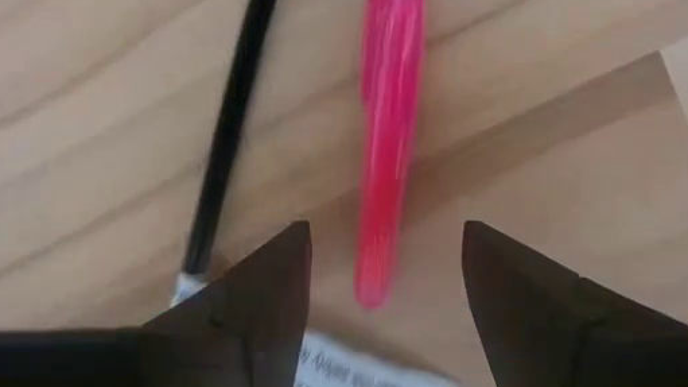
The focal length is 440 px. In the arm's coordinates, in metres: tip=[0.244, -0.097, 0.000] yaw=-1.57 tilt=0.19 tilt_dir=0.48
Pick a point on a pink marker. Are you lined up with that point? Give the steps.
Pink marker: at (388, 135)
Where the gripper would land: (390, 223)
Error right in the picture ≈ -0.001 m
Error up in the picture ≈ 0.025 m
Picture right, in the arm's axes = (cos(yaw), sin(yaw)) = (cos(-1.57), sin(-1.57)) = (0.001, -1.000)
Picture up, in the arm's axes = (-sin(yaw), cos(yaw)) = (1.000, 0.001)
Move = error right · picture right + error up · picture up = -0.001 · (0.001, -1.000) + 0.025 · (1.000, 0.001) = (0.025, 0.001) m
Goal = tip + move = (0.244, -0.097) + (0.025, 0.001) = (0.269, -0.096) m
Length of the move = √(0.025² + 0.001²) = 0.025 m
Lined up (within 0.02 m)? 0.025 ≥ 0.02, so no
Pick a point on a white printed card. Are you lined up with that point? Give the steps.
White printed card: at (366, 372)
Where the gripper would land: (390, 223)
Error right in the picture ≈ -0.006 m
Error up in the picture ≈ -0.049 m
Picture right, in the arm's axes = (cos(yaw), sin(yaw)) = (cos(-1.57), sin(-1.57)) = (0.001, -1.000)
Picture up, in the arm's axes = (-sin(yaw), cos(yaw)) = (1.000, 0.001)
Move = error right · picture right + error up · picture up = -0.006 · (0.001, -1.000) + (-0.049) · (1.000, 0.001) = (-0.049, 0.006) m
Goal = tip + move = (0.244, -0.097) + (-0.049, 0.006) = (0.195, -0.091) m
Length of the move = √((-0.049)² + 0.006²) = 0.049 m
Lined up (within 0.02 m)? 0.049 ≥ 0.02, so no
